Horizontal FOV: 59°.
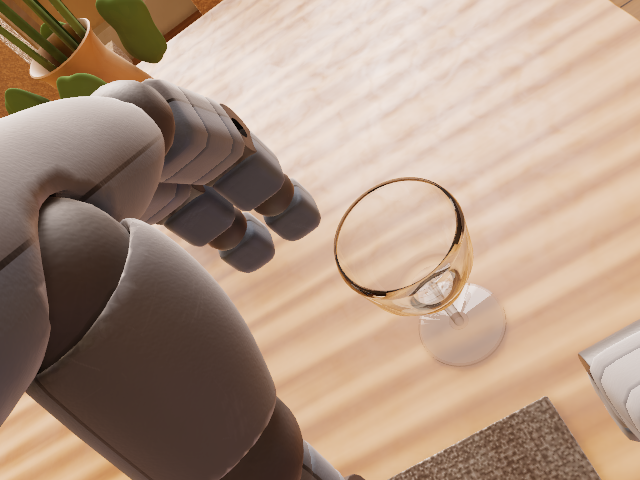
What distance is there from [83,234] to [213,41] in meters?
0.878

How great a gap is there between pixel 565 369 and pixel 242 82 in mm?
569

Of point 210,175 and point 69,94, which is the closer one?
point 210,175

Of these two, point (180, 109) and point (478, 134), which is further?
point (478, 134)

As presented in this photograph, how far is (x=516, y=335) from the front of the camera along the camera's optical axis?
1.440ft

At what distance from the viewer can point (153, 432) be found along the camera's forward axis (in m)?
0.073

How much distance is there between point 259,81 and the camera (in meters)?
0.768

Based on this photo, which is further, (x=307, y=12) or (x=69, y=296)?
(x=307, y=12)

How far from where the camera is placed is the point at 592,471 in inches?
14.49

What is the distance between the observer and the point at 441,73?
614 mm

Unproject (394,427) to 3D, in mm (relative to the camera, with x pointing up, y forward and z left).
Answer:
(-150, 449, -59)

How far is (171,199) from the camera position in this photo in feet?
0.476

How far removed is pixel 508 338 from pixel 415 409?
9.2 cm

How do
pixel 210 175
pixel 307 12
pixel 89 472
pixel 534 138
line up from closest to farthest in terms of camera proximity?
pixel 210 175 < pixel 534 138 < pixel 89 472 < pixel 307 12

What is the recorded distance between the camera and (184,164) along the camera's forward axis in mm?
128

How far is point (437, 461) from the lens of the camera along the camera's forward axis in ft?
1.365

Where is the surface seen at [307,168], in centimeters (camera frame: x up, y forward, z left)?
(8.1, 64.0, 1.4)

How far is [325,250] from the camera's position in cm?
57.0

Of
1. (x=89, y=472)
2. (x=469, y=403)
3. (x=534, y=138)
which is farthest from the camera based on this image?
(x=89, y=472)

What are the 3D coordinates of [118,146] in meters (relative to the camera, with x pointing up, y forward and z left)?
(0.015, 0.088, 0.032)

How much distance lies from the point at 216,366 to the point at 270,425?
16 mm

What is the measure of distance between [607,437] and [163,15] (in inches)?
103.06

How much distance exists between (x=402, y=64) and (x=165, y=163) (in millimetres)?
576
